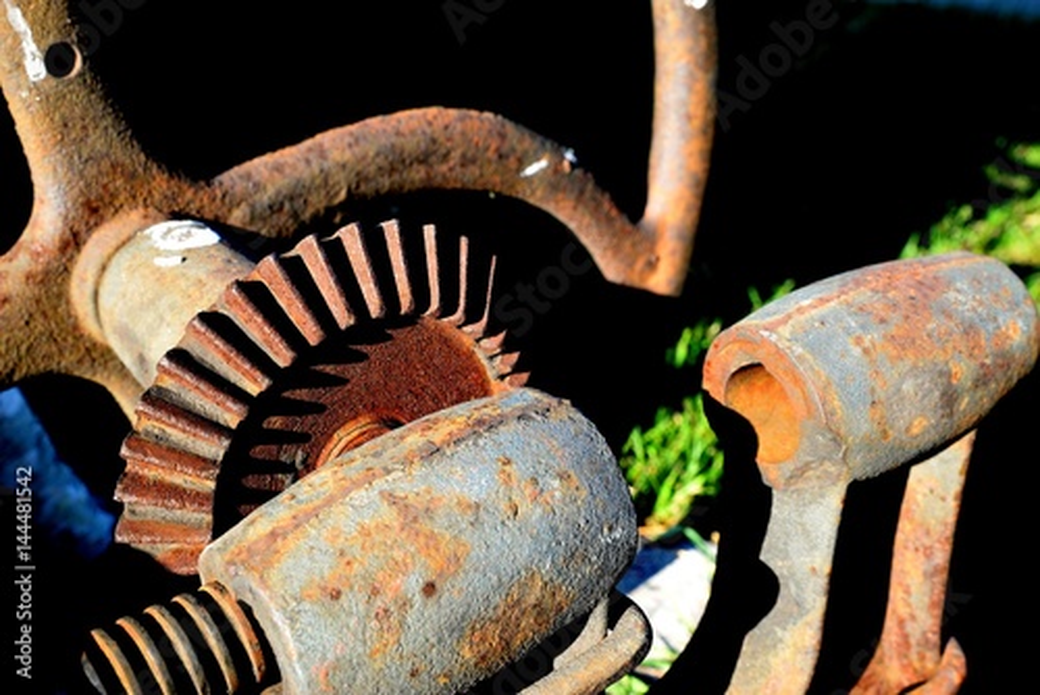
Question: Is the breadth of the rusty metal cylinder located at (152,284) smaller than 7 centimetres? Format: JSON
Answer: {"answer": true}

Question: Report the longest visible dimension of the hollow pipe opening. [cm] Format: JSON
Answer: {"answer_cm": 3.3}

Question: What's the distance from my viewpoint to the hollow pipe opening (cm)? Format: JSON
Answer: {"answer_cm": 56.8}

